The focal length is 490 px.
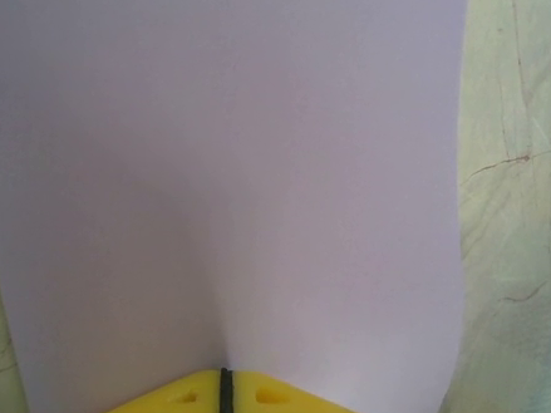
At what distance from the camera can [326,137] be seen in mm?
93

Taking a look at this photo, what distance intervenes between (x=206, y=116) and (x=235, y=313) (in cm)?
3.7

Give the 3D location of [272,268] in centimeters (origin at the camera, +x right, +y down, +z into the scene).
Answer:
(-0.1, 1.2, 9.3)

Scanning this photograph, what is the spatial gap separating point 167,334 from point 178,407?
1.3cm

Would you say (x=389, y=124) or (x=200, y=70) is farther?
(x=389, y=124)

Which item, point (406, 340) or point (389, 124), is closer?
point (389, 124)

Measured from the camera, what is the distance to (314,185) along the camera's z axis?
0.309 feet

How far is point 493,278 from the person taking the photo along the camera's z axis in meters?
0.15

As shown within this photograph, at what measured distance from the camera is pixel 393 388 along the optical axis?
13.3 centimetres

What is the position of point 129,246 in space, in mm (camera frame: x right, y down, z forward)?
(-22, 6, 73)

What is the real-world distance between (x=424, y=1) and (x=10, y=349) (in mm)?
96

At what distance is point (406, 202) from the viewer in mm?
114

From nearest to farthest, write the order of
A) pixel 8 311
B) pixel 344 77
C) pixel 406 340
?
pixel 8 311, pixel 344 77, pixel 406 340

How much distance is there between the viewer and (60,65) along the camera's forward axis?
6.0cm

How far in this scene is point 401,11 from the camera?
0.315ft

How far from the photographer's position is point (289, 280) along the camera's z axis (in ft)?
0.32

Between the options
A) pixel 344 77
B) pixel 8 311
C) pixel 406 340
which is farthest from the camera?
pixel 406 340

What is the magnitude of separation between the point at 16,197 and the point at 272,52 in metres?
0.04

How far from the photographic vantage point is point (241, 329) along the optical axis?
9.2 centimetres

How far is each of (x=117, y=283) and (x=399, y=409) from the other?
9.8cm

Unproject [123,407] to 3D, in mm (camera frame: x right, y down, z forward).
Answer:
(-23, 31, 73)

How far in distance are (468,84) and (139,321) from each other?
0.291ft

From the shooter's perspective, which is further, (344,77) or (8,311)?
(344,77)
